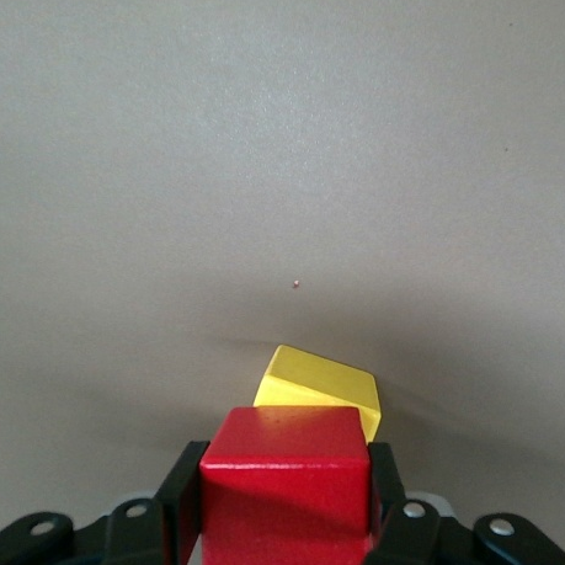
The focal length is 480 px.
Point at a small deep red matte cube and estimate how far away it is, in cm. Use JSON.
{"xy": [284, 469], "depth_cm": 13.7}
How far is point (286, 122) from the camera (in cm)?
21.9
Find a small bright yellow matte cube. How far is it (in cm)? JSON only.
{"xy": [298, 377], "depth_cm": 20.0}
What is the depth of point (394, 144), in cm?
21.9
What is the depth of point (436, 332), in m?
0.232
